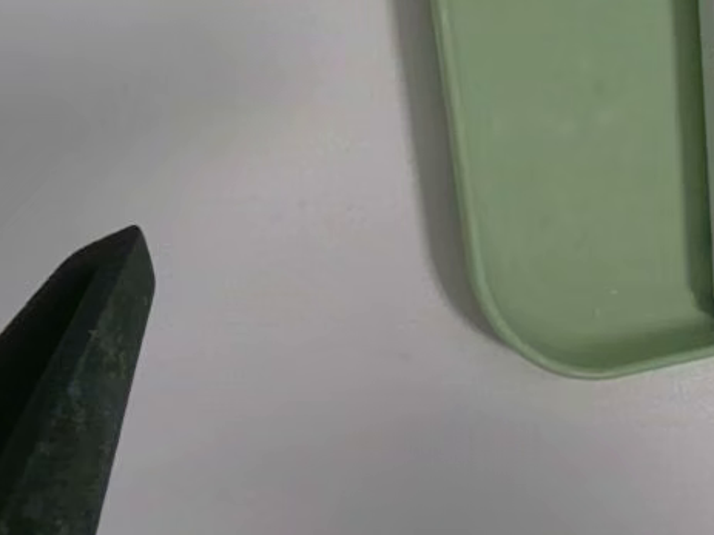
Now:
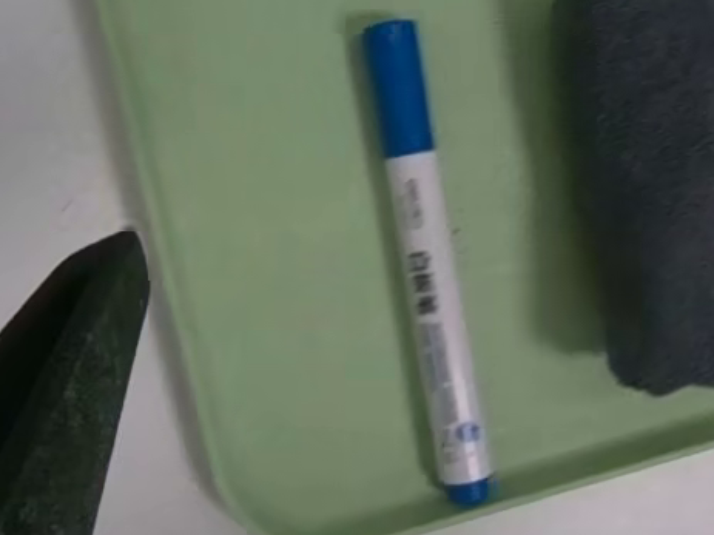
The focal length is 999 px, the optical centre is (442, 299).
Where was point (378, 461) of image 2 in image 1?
[647, 275]
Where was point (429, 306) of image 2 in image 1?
out of view
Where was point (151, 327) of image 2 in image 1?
[406, 89]
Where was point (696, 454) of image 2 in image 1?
out of view
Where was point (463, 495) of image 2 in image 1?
out of view
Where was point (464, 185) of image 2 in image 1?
out of view
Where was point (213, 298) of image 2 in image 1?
[481, 59]
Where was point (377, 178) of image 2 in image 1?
out of view
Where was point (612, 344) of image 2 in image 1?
out of view
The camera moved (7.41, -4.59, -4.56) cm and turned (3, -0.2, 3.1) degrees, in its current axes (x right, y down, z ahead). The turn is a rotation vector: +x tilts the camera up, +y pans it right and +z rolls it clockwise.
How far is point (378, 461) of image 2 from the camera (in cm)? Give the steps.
Match in image 1: (647, 275)
Lens distortion: small
Corrected for the turn = (647, 275) rotated by (-3, 0.2, -3.1) degrees = (650, 316)
Parallax in x = 650 - 378 = 272 px
Pixels from centre = 650 - 442 = 208 px
Depth = (focal length * move right - pixels from centre * move ahead) / parallax = (999 * 7.41 - 208 * (-4.56)) / 272 = (7402.59 - (-948.48)) / 272 = 8351.07 / 272 = 30.7 cm
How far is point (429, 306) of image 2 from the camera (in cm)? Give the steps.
Match in image 1: out of view, so can't triangulate
Depth by eye: about 29.1 cm
